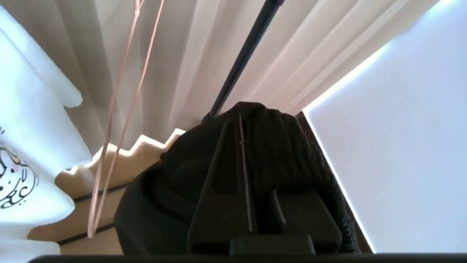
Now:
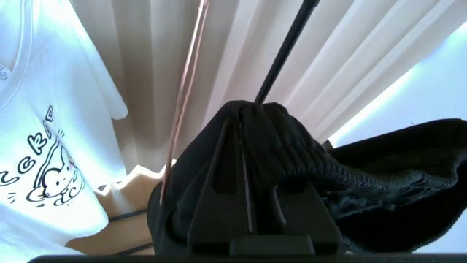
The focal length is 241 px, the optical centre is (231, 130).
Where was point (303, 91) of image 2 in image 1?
[278, 69]
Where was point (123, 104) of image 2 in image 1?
[77, 91]
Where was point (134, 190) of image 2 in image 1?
[104, 167]
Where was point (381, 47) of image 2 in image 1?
[360, 25]
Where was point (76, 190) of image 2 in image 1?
[29, 188]
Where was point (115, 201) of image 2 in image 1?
[85, 178]
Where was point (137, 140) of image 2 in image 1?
[102, 120]
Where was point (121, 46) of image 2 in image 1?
[67, 24]
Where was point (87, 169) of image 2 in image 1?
[44, 158]
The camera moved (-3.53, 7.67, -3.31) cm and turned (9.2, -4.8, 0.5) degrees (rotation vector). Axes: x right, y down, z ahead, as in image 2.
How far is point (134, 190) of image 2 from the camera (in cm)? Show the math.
Same point in image 1: (104, 167)
Lens distortion: small
Corrected for the turn = (104, 167) rotated by (-9.2, 4.8, -0.5) degrees = (125, 207)
Parallax in y = 207 - 190 = 17 px
Pixels from centre = 207 - 130 = 77 px
Depth = (focal length · move down - pixels from centre · move ahead) / parallax = (241 · 7.67 - 77 · (-3.31)) / 17 = (1848.47 - (-254.87)) / 17 = 2103.34 / 17 = 123.7 cm
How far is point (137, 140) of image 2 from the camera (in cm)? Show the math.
Same point in image 1: (102, 120)
Lens distortion: small
Corrected for the turn = (102, 120) rotated by (-9.2, 4.8, -0.5) degrees = (126, 159)
Parallax in y = 159 - 140 = 19 px
Pixels from centre = 159 - 130 = 29 px
Depth = (focal length · move down - pixels from centre · move ahead) / parallax = (241 · 7.67 - 29 · (-3.31)) / 19 = (1848.47 - (-95.99)) / 19 = 1944.46 / 19 = 102.3 cm
